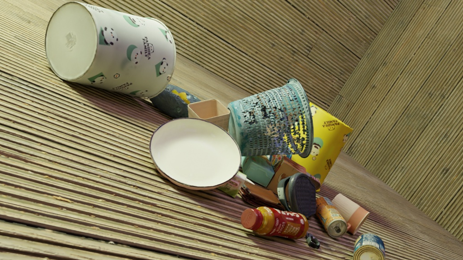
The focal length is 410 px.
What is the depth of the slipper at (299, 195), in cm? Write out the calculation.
Edge pixels: (306, 174), (307, 218)
Actual size across the view ~ 11.1 cm
Size in the image = sqrt((307 - 306)**2 + (218 - 174)**2) = 44 px
Distance = focal length * actual size / size in the image = 410 * 11.1 / 44 = 103.4 cm
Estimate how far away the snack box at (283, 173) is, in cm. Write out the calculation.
Edge pixels: (267, 189), (301, 166)
Actual size across the view ~ 11.7 cm
Size in the image = sqrt((301 - 267)**2 + (189 - 166)**2) = 41 px
Distance = focal length * actual size / size in the image = 410 * 11.7 / 41 = 117.0 cm
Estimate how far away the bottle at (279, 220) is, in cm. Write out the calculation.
Edge pixels: (240, 218), (308, 226)
Actual size across the view ~ 14.0 cm
Size in the image = sqrt((308 - 240)**2 + (226 - 218)**2) = 68 px
Distance = focal length * actual size / size in the image = 410 * 14.0 / 68 = 84.4 cm
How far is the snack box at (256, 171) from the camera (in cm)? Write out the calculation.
Edge pixels: (242, 171), (274, 171)
Actual size across the view ~ 9.5 cm
Size in the image = 274 - 242 = 32 px
Distance = focal length * actual size / size in the image = 410 * 9.5 / 32 = 121.7 cm
